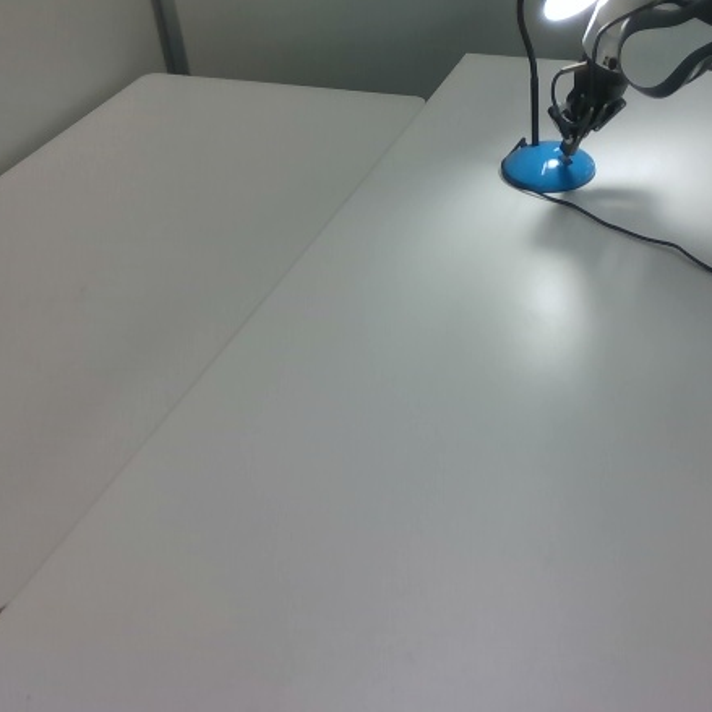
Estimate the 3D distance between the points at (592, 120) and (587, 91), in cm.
7.4
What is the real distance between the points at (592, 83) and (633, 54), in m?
0.179
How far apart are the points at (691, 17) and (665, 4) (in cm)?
8.0
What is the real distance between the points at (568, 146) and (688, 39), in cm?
35.4
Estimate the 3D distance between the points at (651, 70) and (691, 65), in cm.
4.5
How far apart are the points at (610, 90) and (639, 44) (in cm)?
19.0
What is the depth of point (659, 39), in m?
1.117
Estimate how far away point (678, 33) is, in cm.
110.3
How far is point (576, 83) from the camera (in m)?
1.342
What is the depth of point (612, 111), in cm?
141.2
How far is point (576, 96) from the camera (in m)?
1.348
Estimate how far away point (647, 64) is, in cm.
113.4
